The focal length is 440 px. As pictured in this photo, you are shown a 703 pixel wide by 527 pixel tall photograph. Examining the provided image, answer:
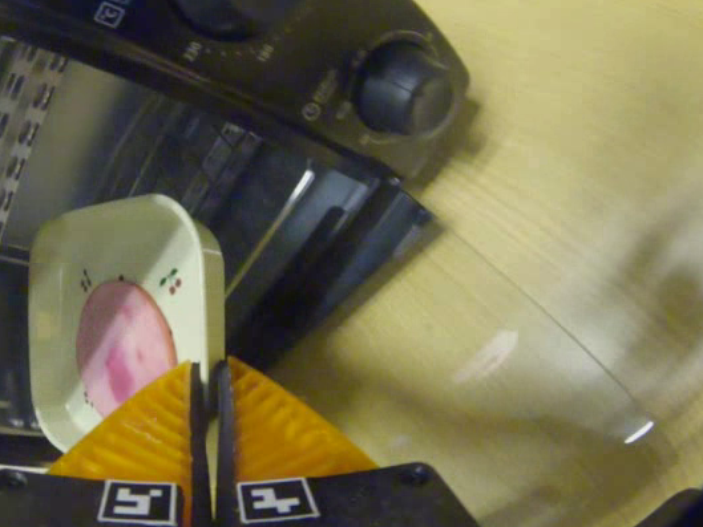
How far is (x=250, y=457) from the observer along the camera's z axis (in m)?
0.091

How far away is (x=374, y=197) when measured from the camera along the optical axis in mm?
169

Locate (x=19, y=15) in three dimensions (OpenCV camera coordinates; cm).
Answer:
(-6.0, -5.4, 5.2)

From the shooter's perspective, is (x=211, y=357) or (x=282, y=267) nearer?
(x=211, y=357)

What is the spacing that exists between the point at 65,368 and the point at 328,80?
20.2 centimetres

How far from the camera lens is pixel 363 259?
189 millimetres

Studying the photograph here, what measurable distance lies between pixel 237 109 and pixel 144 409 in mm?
93

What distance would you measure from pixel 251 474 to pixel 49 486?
42 millimetres

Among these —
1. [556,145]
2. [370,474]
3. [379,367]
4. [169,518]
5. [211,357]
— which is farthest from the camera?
[379,367]

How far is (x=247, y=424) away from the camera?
0.105 meters

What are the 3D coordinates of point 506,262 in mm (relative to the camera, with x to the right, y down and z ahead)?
(69, 2, 184)

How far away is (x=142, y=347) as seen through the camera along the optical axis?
15.2 centimetres

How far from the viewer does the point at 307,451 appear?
0.095m

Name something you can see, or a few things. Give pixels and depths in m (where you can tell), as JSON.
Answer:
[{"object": "cream plate", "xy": [125, 244], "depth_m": 0.156}, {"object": "black electric oven", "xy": [93, 109]}]

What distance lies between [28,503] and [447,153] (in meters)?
0.215

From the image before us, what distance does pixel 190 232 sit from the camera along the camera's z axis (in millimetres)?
136

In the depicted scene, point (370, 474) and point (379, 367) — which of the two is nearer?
point (370, 474)

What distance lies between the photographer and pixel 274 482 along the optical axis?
75mm
